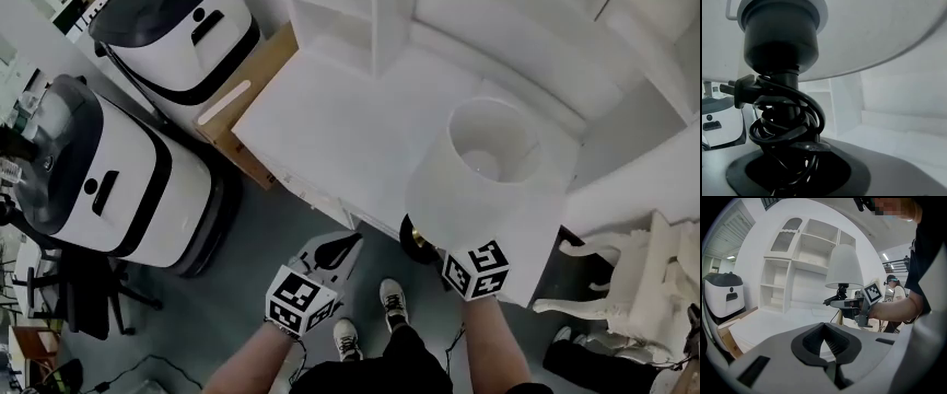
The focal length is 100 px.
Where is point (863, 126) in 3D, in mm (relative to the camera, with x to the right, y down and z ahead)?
(237, 171, 632)

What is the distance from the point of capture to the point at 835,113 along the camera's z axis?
530 mm

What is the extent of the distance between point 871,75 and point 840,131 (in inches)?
14.13

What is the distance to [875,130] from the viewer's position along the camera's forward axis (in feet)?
1.83

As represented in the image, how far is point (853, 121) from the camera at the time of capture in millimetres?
627

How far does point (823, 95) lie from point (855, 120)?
30.7 centimetres

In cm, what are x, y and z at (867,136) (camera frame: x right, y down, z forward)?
(21.6, 19.4, 51.1)

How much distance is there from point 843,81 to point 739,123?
97.4 cm

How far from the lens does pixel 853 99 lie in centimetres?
61.5

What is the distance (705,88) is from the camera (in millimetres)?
610

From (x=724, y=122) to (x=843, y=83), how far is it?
98.6cm

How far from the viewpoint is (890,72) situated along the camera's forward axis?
0.51 metres

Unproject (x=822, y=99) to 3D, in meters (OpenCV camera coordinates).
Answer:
(-0.015, 0.011, 0.812)

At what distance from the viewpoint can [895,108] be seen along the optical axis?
52.3 centimetres

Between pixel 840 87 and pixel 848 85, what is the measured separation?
0.06 meters

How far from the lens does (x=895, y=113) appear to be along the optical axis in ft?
1.71

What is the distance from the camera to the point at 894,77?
494 millimetres

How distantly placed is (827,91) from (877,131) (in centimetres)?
34.2
